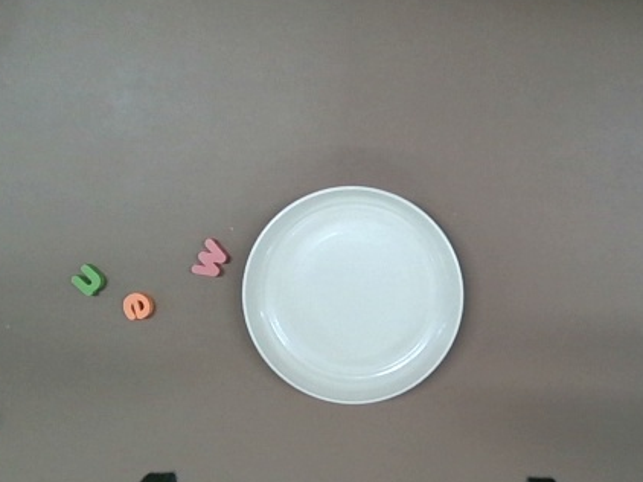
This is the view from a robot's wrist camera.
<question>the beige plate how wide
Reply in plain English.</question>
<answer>Something like 20.2 cm.</answer>
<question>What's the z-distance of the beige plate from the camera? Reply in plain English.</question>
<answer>55.1 cm, roughly.</answer>
